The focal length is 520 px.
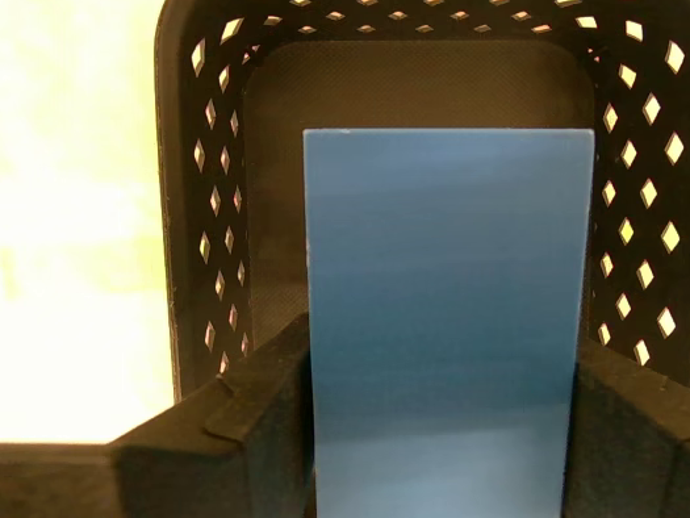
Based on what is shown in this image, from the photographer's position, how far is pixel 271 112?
175 mm

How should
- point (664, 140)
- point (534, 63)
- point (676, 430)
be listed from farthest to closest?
point (534, 63), point (664, 140), point (676, 430)

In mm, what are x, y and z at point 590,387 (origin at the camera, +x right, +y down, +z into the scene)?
(37, 19, 75)

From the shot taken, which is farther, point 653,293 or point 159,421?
point 653,293

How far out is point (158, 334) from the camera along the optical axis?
187mm

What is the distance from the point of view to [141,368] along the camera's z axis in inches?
7.42

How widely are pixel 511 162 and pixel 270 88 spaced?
12.2cm

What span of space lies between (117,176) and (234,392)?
134mm

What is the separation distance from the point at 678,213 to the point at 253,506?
5.00 inches

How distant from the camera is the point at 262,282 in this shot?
0.18m

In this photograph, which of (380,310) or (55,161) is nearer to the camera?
(380,310)

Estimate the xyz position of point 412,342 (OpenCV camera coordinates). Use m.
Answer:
(0.010, 0.013, 0.079)

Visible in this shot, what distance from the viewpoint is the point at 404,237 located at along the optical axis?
7.4 centimetres

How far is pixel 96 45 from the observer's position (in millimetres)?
175

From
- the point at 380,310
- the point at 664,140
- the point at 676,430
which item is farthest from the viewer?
the point at 664,140

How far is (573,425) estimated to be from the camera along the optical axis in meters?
0.08

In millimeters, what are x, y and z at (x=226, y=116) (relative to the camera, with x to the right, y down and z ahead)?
(-35, -43, 156)

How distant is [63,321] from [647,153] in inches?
7.80

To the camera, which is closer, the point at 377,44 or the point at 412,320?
the point at 412,320

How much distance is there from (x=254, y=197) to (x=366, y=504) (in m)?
0.12

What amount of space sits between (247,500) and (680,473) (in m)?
0.05

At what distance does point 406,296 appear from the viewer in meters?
0.08

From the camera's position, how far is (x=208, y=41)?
0.13 m
